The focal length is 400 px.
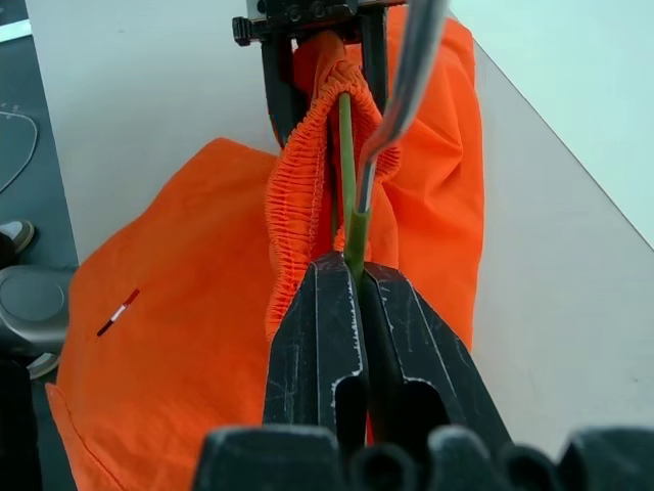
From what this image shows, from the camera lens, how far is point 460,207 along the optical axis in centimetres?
28.7

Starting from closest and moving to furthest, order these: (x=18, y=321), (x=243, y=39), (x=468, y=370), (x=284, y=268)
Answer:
1. (x=468, y=370)
2. (x=284, y=268)
3. (x=243, y=39)
4. (x=18, y=321)

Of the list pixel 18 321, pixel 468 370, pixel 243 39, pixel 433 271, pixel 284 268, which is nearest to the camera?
pixel 468 370

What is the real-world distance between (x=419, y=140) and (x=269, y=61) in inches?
5.73

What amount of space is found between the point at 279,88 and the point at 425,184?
13.6 centimetres

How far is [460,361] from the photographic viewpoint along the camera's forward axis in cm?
6.2

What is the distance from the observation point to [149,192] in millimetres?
311

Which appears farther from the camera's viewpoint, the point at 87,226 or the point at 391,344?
the point at 87,226

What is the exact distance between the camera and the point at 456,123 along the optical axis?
1.001ft

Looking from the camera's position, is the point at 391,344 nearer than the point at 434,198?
Yes

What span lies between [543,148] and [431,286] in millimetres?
177

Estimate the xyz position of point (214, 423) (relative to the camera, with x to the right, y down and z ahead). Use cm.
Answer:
(-5.9, 9.9, 22.0)

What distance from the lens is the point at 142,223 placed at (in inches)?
10.75

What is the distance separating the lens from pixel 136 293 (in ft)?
0.832

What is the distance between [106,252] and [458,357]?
0.256m

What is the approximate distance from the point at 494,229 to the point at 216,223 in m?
0.204

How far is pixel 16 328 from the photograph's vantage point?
0.399 metres

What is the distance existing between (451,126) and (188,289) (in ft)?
0.723

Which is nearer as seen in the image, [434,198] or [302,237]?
[302,237]

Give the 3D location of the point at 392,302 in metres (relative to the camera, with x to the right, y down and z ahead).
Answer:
(0.012, 0.010, 0.070)

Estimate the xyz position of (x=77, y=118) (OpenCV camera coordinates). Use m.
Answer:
(-0.210, -0.109, 0.345)

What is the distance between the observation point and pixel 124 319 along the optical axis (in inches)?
9.55

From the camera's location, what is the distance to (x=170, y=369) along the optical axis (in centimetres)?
23.2
